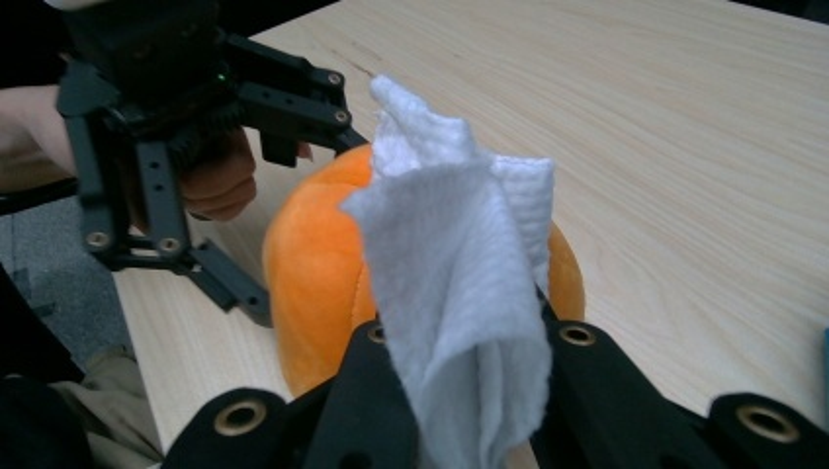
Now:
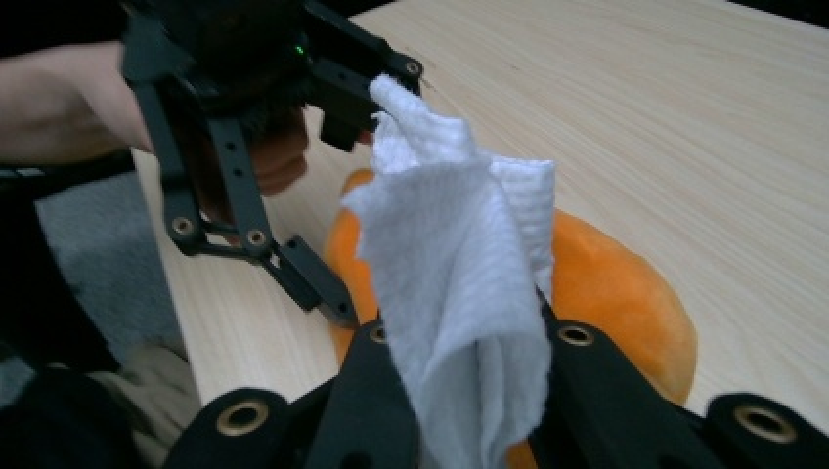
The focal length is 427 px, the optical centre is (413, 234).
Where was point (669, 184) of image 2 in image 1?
[598, 155]
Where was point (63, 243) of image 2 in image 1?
[32, 264]
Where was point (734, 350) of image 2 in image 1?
[652, 303]
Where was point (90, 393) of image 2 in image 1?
[42, 400]
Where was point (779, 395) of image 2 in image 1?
[690, 340]
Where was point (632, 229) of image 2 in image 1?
[562, 199]
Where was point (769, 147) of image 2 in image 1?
[691, 115]
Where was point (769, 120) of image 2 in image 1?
[692, 90]
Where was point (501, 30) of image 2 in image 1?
[444, 20]
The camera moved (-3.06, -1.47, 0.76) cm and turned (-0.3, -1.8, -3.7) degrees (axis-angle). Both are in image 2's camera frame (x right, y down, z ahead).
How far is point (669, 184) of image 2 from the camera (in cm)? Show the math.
Match in image 1: (598, 155)
Lens distortion: small
Corrected for the turn = (598, 155) rotated by (0.3, 1.8, 3.7) degrees = (619, 164)
Disparity in x = 619 - 669 = -50 px
Pixels from centre = 619 - 413 = 206 px
Depth = (focal length · move right - pixels from centre · move ahead) / disparity = (427 · (-3.06) - 206 · 0.76) / (-50) = (-1306.62 - 156.56) / (-50) = -1463.18 / (-50) = 29.3 cm
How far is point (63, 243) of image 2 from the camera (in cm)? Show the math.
Match in image 1: (32, 264)
Lens distortion: small
Corrected for the turn = (32, 264) rotated by (0.3, 1.8, 3.7) degrees = (54, 237)
Disparity in x = 54 - 63 = -9 px, too small to triangulate
Estimated depth ≈ 127.1 cm
